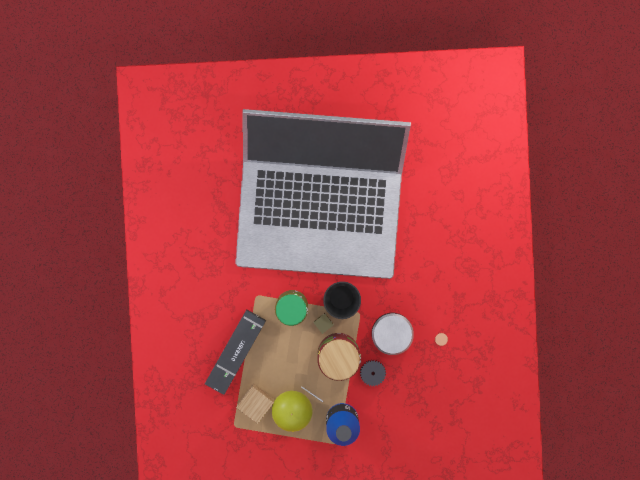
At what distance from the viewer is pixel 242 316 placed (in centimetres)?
315.0

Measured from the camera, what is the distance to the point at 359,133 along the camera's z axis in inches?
119.07

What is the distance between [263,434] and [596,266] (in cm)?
110.0

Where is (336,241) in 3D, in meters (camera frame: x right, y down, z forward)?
(0.034, 0.003, 3.169)

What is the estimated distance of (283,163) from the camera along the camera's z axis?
3.16 metres

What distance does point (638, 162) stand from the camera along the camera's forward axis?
3.85 meters

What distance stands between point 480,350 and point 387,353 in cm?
19.6

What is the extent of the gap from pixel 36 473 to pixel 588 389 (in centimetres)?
139.7

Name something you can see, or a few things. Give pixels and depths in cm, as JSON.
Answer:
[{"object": "laptop", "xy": [320, 193], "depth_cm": 316.5}, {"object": "jar", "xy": [291, 308], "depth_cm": 307.6}]

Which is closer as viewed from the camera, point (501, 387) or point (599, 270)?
point (501, 387)

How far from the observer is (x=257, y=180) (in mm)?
3163

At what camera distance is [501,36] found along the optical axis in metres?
3.84

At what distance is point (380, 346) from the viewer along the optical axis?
10.345 feet

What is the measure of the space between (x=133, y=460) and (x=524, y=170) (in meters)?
1.33

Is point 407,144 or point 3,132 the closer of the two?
point 407,144

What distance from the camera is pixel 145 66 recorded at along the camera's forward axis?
10.392 feet

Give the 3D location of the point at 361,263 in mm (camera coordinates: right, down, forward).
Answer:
(85, 48, 3170)
